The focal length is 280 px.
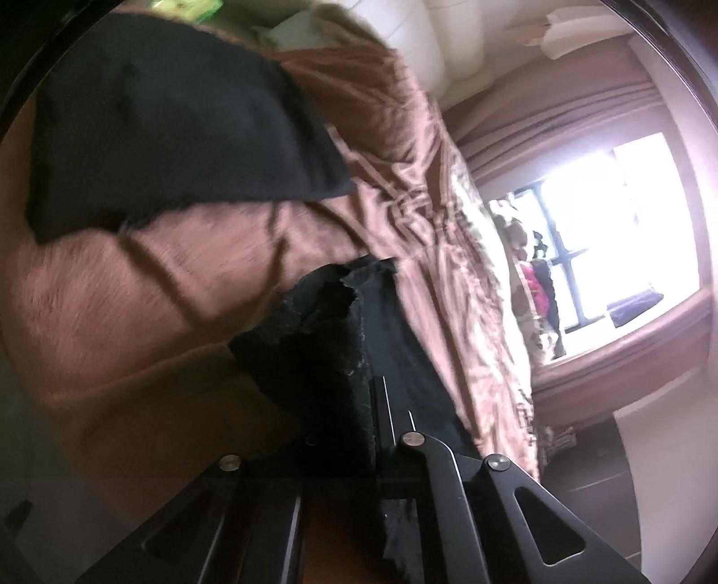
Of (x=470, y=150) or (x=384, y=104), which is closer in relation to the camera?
(x=384, y=104)

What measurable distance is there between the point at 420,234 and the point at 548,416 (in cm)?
191.8

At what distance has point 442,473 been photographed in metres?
0.063

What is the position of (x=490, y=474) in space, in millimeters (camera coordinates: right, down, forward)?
(36, 46, 60)

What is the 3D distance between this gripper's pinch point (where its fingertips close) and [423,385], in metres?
0.183

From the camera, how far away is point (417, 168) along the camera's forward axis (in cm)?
50.6

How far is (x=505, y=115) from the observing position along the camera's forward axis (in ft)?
3.665

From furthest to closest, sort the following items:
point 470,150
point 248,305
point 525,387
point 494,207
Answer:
1. point 494,207
2. point 470,150
3. point 525,387
4. point 248,305

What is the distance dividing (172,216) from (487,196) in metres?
1.731

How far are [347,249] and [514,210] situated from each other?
1.774 metres

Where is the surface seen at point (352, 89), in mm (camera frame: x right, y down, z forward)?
(-14, -343, 327)

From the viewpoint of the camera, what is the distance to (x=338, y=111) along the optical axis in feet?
1.119

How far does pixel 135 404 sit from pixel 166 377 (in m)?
0.022

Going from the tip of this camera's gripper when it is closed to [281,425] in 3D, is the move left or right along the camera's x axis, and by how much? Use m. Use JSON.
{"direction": "left", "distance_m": 0.046}

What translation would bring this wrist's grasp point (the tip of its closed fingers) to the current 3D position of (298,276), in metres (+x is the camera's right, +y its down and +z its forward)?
(-0.048, -0.061, 0.075)

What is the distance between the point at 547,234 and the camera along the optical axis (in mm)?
2017

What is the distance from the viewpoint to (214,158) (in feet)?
0.415

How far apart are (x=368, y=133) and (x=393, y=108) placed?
6.9 cm

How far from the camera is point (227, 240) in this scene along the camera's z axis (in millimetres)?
159

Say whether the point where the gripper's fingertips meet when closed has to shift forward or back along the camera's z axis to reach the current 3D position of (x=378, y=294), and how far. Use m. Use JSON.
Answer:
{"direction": "forward", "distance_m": 0.142}

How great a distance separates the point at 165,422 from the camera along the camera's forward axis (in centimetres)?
8.9

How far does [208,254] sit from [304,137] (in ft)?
0.545

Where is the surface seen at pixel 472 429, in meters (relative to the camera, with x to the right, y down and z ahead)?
(0.189, 0.203, 0.410)

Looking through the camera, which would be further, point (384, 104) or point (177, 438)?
point (384, 104)

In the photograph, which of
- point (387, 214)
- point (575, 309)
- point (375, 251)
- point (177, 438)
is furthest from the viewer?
point (575, 309)

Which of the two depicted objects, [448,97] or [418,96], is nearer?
[418,96]

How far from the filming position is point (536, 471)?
77.6 cm
